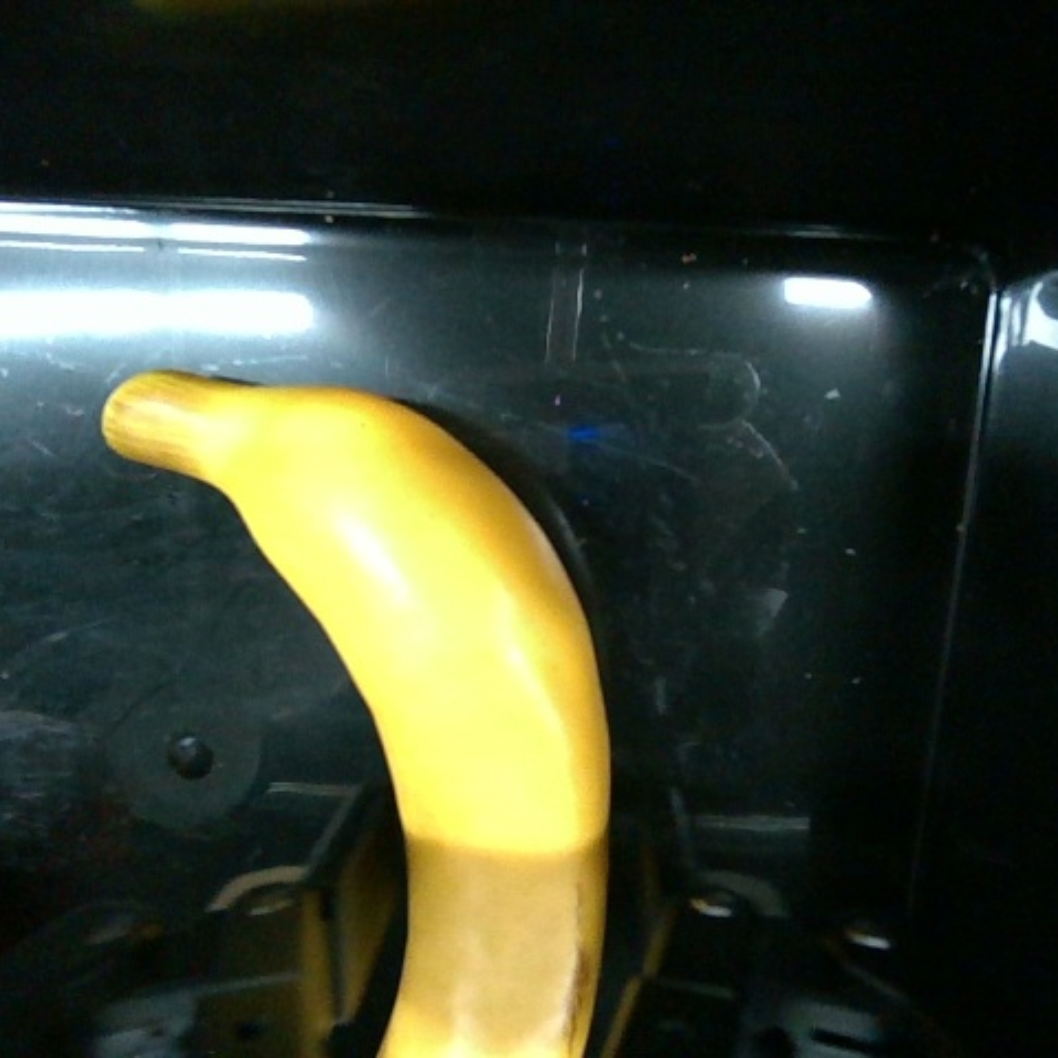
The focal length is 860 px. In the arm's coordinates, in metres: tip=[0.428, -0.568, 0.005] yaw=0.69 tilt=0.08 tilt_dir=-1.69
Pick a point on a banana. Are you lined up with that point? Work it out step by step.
Banana: at (448, 640)
Spot straight below the gripper: (513, 861)
Error right in the image ~ -0.005 m
Error up in the image ~ 0.052 m
Image right, in the arm's axes = (cos(yaw), sin(yaw)) = (cos(0.69), sin(0.69)) = (0.771, 0.637)
Image up, in the arm's axes = (-sin(yaw), cos(yaw)) = (-0.637, 0.771)
Move = error right * image right + error up * image up = -0.005 * (0.771, 0.637) + 0.052 * (-0.637, 0.771) = (-0.037, 0.037) m
Target = tip + move = (0.428, -0.568) + (-0.037, 0.037) = (0.391, -0.531) m
Length of the move = sqrt((-0.037)**2 + 0.037**2) = 0.052 m
Lined up (within 0.02 m)? 0.052 >= 0.02, so no
